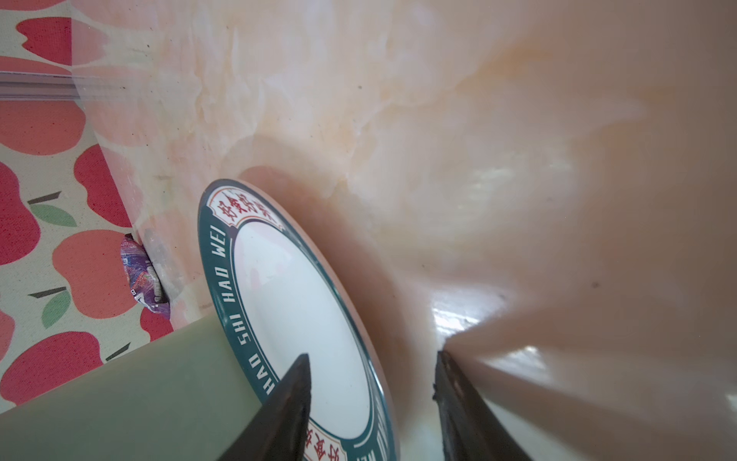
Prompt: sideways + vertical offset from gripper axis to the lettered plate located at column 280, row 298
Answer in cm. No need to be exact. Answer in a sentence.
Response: Aligning the claw with the lettered plate located at column 280, row 298 in the end effector's frame takes 6 cm left and 2 cm down.

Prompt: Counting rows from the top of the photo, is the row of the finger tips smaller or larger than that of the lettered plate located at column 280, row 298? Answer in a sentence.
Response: The row number is larger for the finger tips.

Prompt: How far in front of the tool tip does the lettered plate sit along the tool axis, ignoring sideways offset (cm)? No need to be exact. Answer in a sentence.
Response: Along where the gripper points, the separation between its tips and the lettered plate is 6 cm.

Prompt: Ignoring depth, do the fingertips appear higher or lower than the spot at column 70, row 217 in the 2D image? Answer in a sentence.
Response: In the 2D image, the fingertips appear lower than the spot at column 70, row 217.

